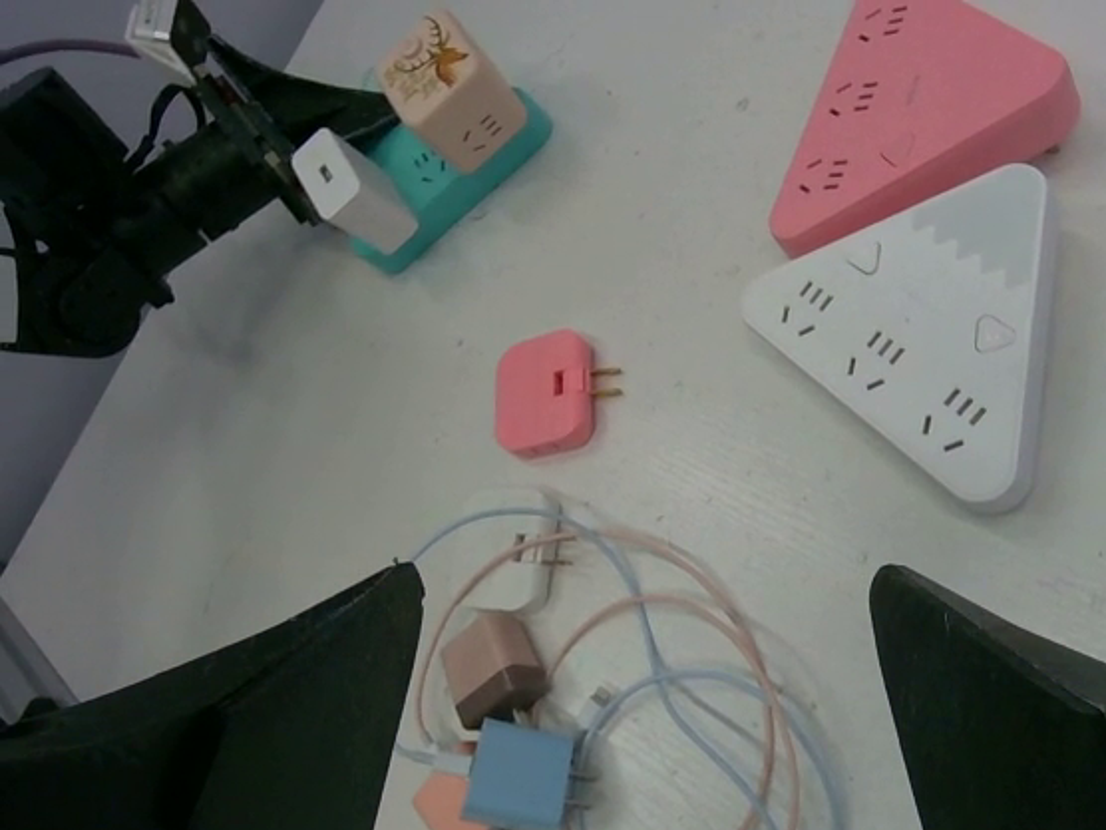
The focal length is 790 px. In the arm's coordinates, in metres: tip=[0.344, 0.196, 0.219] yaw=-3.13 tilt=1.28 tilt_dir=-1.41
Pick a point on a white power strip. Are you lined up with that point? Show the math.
White power strip: pixel (918, 317)
Spot straight below the gripper: (870, 695)
Gap right in the image ≈ 0.043 m
Gap up in the image ≈ 0.143 m
Image right, in the arm's axes = (cos(yaw), sin(yaw)) = (cos(-3.13), sin(-3.13)) = (-1.000, -0.012)
Image up, in the arm's axes = (-sin(yaw), cos(yaw)) = (0.012, -1.000)
Move = gap right × image right + gap up × image up = 0.043 × (-1.000, -0.012) + 0.143 × (0.012, -1.000) = (-0.041, -0.144) m
New position = tip + move = (0.344, 0.196) + (-0.041, -0.144) = (0.303, 0.052) m
Distance to move = √((-0.041)² + (-0.144)²) = 0.150 m
Lined up (within 0.02 m)? 0.150 ≥ 0.02, so no
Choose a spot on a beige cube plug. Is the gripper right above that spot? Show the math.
Beige cube plug: pixel (448, 94)
Spot straight below the gripper: (870, 695)
Gap right in the image ≈ -0.178 m
Gap up in the image ≈ 0.321 m
Image right, in the arm's axes = (cos(yaw), sin(yaw)) = (cos(-3.13), sin(-3.13)) = (-1.000, -0.012)
Image up, in the arm's axes = (-sin(yaw), cos(yaw)) = (0.012, -1.000)
Move = gap right × image right + gap up × image up = -0.178 × (-1.000, -0.012) + 0.321 × (0.012, -1.000) = (0.182, -0.319) m
New position = tip + move = (0.344, 0.196) + (0.182, -0.319) = (0.526, -0.123) m
Distance to move = √(0.182² + (-0.319)²) = 0.367 m
Lined up (within 0.02 m)? 0.367 ≥ 0.02, so no
